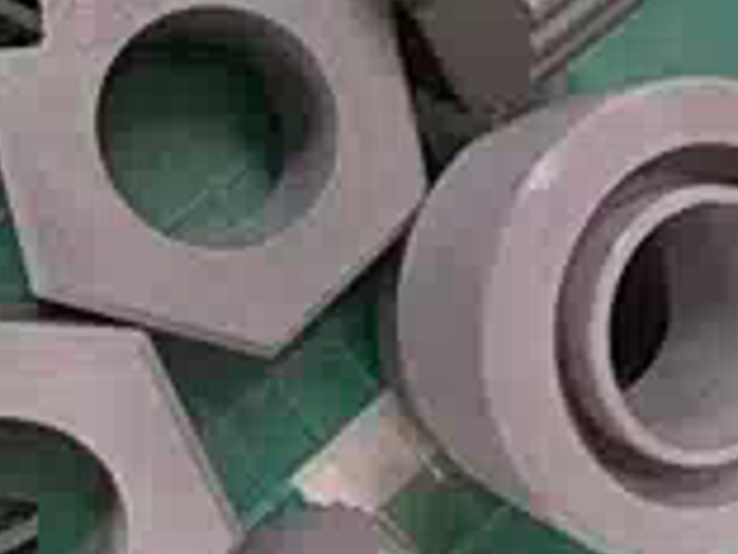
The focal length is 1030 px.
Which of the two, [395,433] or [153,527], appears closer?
[153,527]

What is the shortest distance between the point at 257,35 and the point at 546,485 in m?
0.120

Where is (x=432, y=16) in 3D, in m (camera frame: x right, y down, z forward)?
(0.014, -0.056, 0.220)

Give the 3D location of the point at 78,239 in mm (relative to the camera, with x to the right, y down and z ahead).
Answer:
(-56, -7, 208)

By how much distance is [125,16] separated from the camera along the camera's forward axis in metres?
0.208

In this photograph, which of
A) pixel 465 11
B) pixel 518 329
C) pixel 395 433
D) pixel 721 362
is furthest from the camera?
pixel 395 433

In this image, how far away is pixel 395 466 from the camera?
287mm

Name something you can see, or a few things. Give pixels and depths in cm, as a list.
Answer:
- smooth gray hexagonal nut (172,461): 21.6 cm

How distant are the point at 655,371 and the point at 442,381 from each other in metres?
0.070

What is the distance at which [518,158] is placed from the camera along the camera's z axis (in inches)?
7.56

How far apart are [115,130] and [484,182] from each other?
10.7cm

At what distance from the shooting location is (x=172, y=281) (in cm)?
21.3

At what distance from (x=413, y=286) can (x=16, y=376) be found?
8.0cm

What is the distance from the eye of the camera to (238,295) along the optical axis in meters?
0.217

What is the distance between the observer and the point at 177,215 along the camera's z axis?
267mm

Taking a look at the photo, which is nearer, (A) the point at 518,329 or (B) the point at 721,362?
(A) the point at 518,329

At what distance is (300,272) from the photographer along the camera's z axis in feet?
0.726

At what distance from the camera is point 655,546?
19.5 centimetres
